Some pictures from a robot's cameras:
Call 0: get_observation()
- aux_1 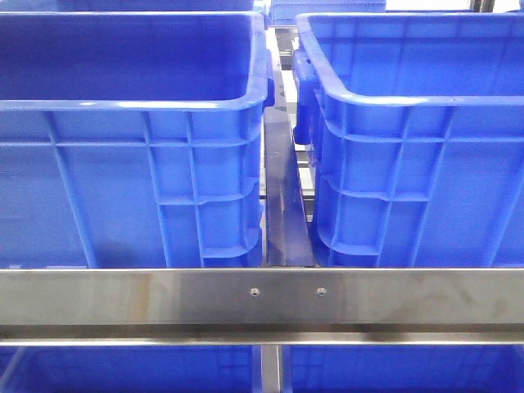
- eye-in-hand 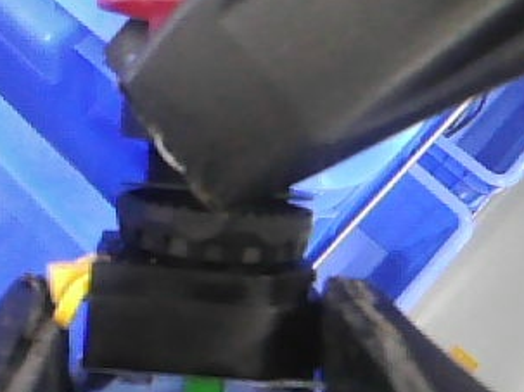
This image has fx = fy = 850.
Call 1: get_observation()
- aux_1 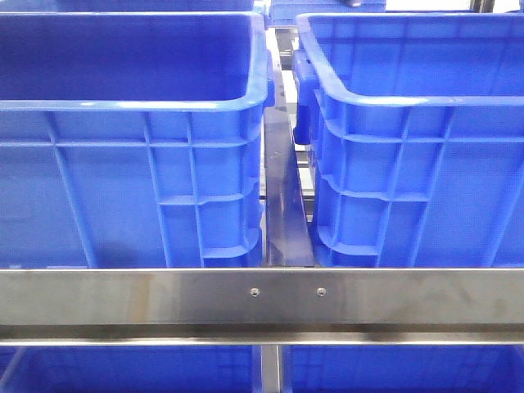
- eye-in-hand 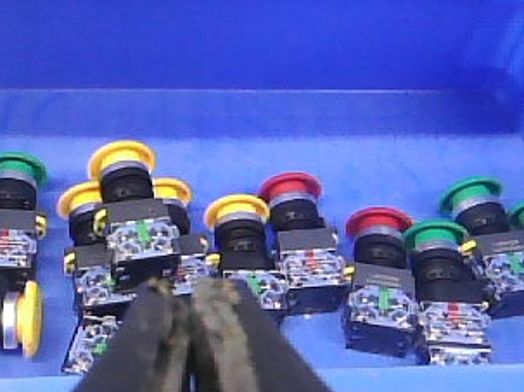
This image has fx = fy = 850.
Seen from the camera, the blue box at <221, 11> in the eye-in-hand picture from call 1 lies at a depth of 20.8 inches.
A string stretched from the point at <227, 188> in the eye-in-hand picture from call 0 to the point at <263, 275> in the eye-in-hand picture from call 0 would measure 0.6 inches.
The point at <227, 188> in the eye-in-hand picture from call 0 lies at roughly 4.1 inches from the camera.
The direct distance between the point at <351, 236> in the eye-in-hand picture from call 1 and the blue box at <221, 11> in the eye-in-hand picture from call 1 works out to 6.4 inches.
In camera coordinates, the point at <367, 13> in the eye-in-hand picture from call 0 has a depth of 3.7 inches.
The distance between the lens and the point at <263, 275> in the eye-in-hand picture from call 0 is 4.5 inches.
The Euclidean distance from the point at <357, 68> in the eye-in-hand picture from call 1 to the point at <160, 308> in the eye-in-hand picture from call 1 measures 19.4 inches.
